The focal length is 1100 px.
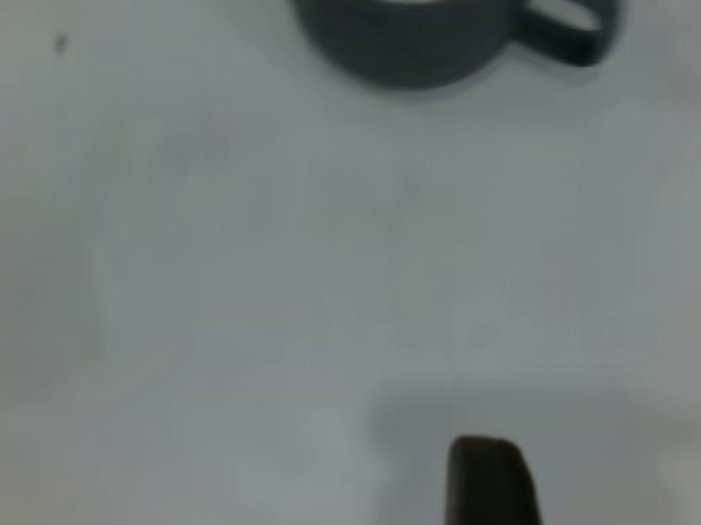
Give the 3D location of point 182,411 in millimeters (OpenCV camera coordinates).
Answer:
(-65, 57, 423)

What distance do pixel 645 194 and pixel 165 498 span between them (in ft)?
0.726

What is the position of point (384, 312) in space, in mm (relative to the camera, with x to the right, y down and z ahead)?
(13, 19, 432)

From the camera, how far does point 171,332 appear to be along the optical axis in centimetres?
42.9

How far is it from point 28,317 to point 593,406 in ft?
0.724

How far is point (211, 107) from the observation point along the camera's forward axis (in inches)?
17.60

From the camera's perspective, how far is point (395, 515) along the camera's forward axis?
1.373ft

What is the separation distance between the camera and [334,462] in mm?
421

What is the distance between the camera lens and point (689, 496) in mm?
422

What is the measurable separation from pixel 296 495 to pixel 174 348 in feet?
0.238

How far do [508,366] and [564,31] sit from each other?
139mm

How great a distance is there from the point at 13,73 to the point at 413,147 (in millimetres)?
168

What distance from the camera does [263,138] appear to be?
0.445 meters

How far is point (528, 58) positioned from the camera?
17.85 inches

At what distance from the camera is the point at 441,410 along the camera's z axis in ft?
1.397

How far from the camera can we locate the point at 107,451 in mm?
420

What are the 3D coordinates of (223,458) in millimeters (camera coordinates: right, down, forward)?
(-48, 75, 420)

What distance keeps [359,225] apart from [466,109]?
65 mm
